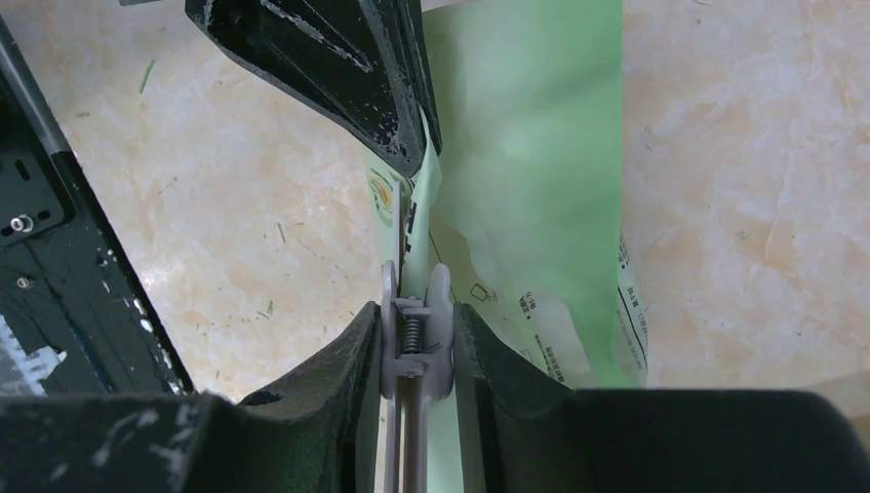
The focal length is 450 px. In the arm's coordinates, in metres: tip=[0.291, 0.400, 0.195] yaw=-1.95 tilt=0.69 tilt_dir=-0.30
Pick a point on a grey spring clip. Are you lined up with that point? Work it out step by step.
Grey spring clip: at (416, 349)
Where the gripper would land if it went straight down: (423, 309)
Offset right in the picture ≈ -0.002 m
Offset up in the picture ≈ -0.012 m
Picture right, in the arm's axes = (cos(yaw), sin(yaw)) = (cos(-1.95), sin(-1.95)) = (-0.370, -0.929)
Picture up, in the arm's axes = (-sin(yaw), cos(yaw)) = (0.929, -0.370)
Move = offset right · picture right + offset up · picture up = -0.002 · (-0.370, -0.929) + (-0.012) · (0.929, -0.370) = (-0.010, 0.006) m
Goal = tip + move = (0.291, 0.400) + (-0.010, 0.006) = (0.281, 0.406) m
Length of the move = √((-0.010)² + 0.006²) = 0.012 m
Lined up (within 0.02 m)? 0.012 < 0.02, so yes
